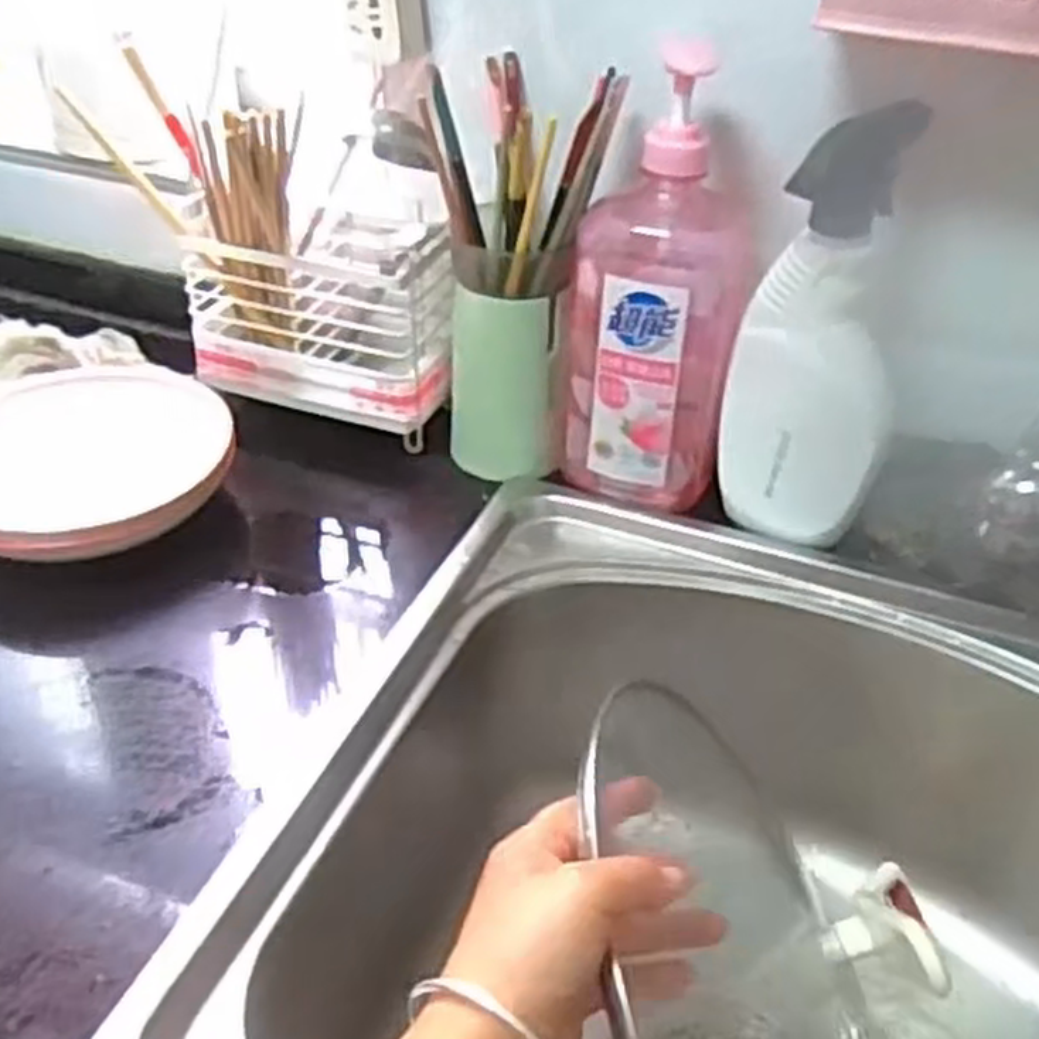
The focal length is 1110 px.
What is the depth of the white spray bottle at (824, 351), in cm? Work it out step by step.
Edges: (869, 110), (796, 543)
Physical span ~ 24.0 cm
Span in the image = sqrt((869 - 796)**2 + (543 - 110)**2) = 439 px
Distance from the camera = focal length * physical span / span in the image = 1110 * 24.0 / 439 = 60.7 cm
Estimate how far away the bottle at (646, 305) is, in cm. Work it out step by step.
Edges: (694, 42), (629, 503)
Physical span ~ 27.1 cm
Span in the image = sqrt((694 - 629)**2 + (503 - 42)**2) = 466 px
Distance from the camera = focal length * physical span / span in the image = 1110 * 27.1 / 466 = 64.6 cm
